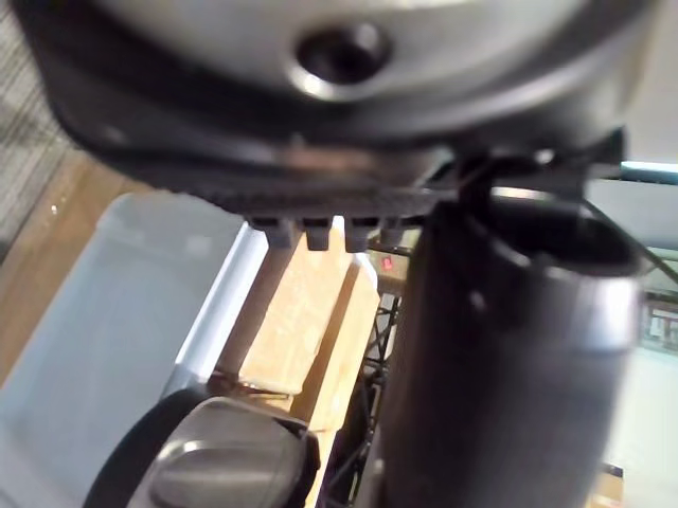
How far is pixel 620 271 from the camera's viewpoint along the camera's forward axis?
43mm

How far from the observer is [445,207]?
0.06m

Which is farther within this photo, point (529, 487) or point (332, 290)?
point (332, 290)

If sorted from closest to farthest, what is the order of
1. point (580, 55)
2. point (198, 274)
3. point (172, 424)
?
point (580, 55) < point (172, 424) < point (198, 274)

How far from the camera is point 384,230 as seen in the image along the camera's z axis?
3.98 inches

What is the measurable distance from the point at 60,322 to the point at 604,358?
1.747 ft

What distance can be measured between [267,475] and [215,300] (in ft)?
0.68

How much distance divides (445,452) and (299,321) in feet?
1.08

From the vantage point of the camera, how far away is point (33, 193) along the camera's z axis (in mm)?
563

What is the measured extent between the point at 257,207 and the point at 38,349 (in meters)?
0.51

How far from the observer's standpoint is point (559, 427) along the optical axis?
1.85 inches

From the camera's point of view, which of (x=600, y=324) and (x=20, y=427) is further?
(x=20, y=427)

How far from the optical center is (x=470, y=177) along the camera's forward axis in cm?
5.4

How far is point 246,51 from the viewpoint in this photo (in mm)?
41

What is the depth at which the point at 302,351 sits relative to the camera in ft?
1.32

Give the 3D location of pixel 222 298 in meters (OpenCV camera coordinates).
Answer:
(-0.113, 0.023, 0.280)

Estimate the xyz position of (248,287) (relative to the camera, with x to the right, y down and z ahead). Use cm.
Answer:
(-9.5, 1.4, 29.2)

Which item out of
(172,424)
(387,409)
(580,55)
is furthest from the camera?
(172,424)

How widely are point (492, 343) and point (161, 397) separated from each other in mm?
304

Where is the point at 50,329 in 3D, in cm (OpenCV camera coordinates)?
(-38.4, 7.2, 40.3)

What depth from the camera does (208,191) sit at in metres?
0.06

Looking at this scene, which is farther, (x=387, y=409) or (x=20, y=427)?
(x=20, y=427)

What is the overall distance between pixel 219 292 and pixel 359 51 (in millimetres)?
273
